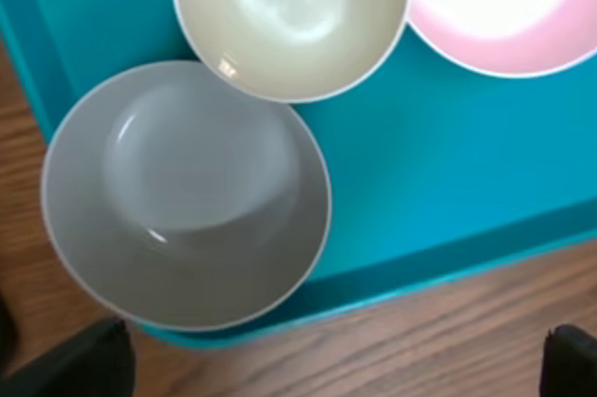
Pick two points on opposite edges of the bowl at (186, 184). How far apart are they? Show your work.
Real size ≈ 12.0 cm
Edge pixels: (54, 138), (315, 263)
Apparent size = √((315 − 54)² + (263 − 138)²) = 289 px
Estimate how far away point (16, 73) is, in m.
0.258
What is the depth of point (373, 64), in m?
0.198
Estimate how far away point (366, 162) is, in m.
0.293
